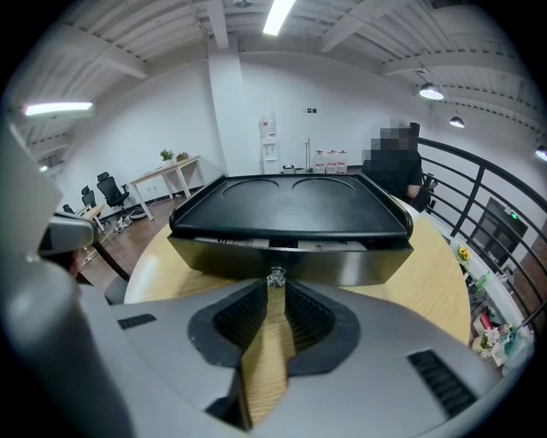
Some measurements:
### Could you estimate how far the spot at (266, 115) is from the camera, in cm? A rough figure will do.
193 cm, roughly.

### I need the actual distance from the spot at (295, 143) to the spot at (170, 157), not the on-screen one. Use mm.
I'd say 2422 mm.

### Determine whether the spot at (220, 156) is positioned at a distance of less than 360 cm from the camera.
yes

